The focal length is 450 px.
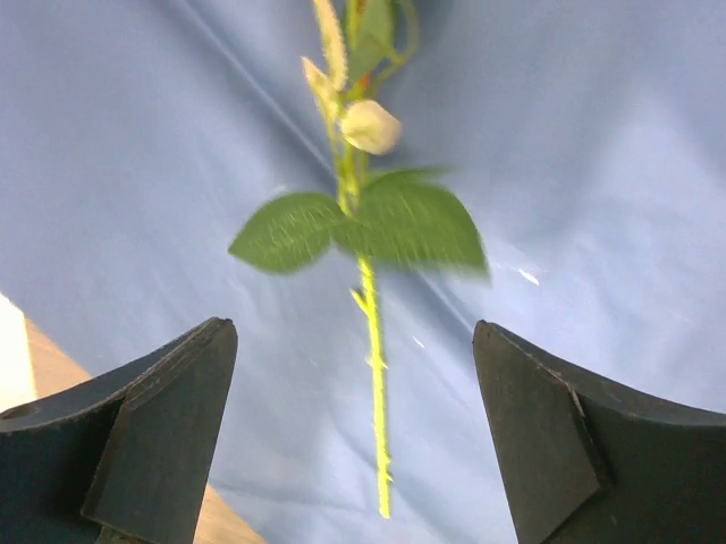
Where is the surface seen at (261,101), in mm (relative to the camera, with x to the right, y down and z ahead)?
(-50, -84, 215)

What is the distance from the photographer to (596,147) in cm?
18.3

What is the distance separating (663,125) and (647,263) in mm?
59

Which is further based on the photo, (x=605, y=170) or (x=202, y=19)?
(x=202, y=19)

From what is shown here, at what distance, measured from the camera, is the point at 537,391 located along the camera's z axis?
0.097 metres

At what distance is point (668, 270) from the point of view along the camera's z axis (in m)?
0.195

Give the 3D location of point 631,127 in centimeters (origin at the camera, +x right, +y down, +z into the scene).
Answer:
(10.7, -5.9, 17.7)

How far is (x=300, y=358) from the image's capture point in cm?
27.7

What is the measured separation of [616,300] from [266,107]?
191mm

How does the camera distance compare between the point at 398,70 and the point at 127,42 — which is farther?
the point at 127,42

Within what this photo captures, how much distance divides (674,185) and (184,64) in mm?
229

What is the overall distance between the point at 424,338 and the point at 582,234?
0.095 meters

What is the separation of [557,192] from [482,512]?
215 mm

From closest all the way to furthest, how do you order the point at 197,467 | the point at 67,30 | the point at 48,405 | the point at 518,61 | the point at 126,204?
the point at 48,405 → the point at 197,467 → the point at 518,61 → the point at 67,30 → the point at 126,204

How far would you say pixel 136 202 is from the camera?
10.28 inches

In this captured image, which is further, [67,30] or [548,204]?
[67,30]

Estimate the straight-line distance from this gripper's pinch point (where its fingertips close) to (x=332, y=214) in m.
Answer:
0.081

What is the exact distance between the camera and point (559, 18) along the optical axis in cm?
16.9

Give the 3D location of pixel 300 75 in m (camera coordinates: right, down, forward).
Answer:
(-0.030, -0.092, 0.204)

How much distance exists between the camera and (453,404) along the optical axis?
258 mm

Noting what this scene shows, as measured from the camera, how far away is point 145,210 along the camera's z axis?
262 mm

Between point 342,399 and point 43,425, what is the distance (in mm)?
229

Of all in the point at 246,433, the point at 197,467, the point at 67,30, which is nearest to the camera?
the point at 197,467

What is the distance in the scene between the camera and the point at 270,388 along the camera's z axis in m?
0.295

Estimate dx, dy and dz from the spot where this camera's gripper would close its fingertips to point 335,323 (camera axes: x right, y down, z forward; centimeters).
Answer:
(-1.3, 1.0, 10.9)

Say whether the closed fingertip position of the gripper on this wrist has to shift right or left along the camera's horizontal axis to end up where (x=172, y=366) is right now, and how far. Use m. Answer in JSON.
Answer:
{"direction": "left", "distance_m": 0.040}

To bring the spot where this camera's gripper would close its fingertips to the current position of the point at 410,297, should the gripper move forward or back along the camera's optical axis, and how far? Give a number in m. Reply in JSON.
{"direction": "forward", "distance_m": 0.087}
